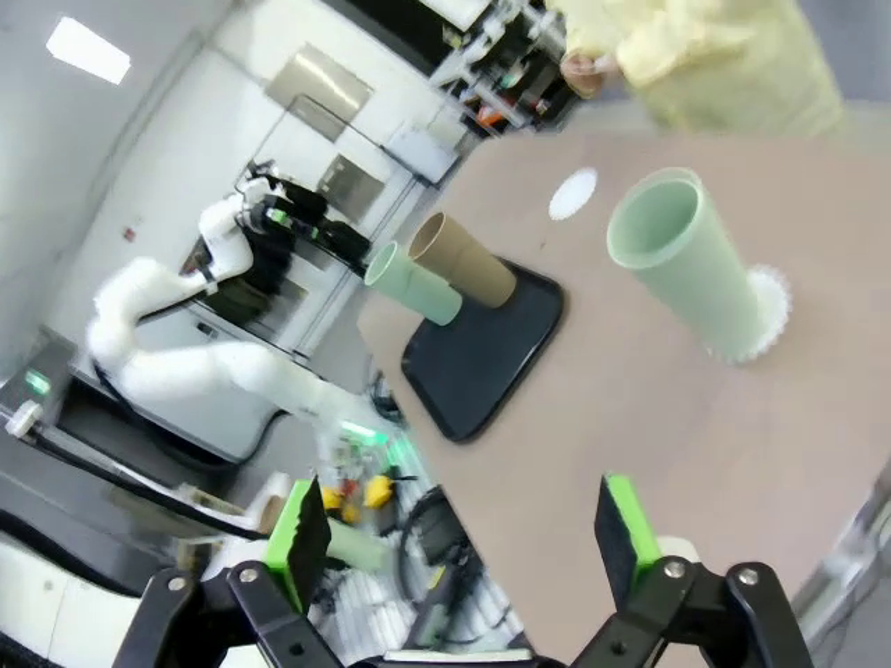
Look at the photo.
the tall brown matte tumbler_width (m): 0.071
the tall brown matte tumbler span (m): 0.172
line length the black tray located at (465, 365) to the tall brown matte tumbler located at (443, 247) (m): 0.187
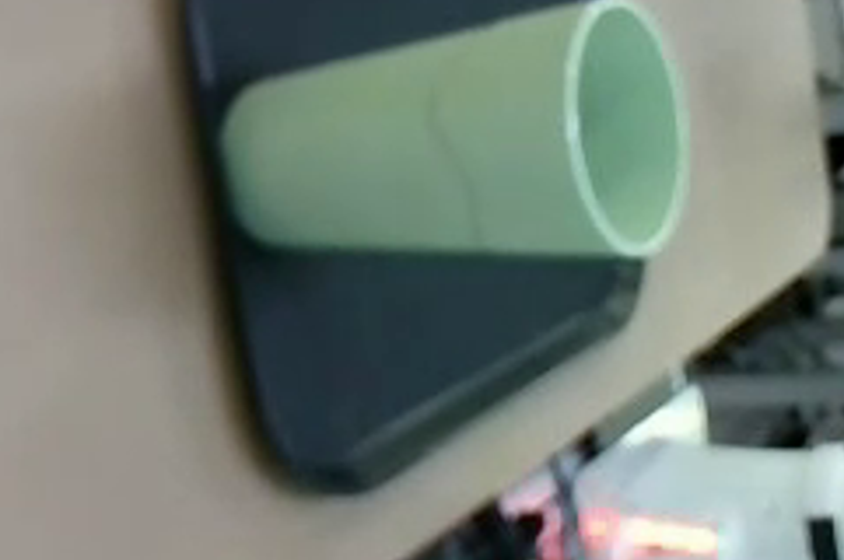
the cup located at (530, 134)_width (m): 0.072
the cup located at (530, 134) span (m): 0.172
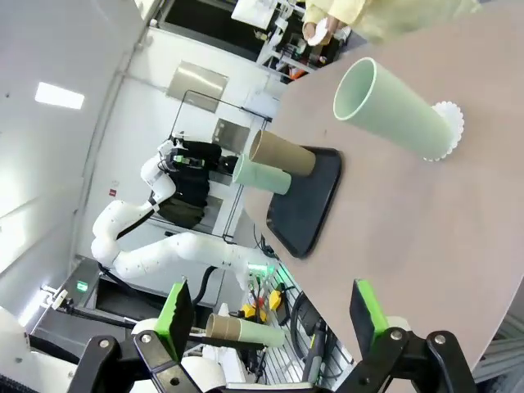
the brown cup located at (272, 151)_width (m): 0.069
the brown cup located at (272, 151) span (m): 0.166
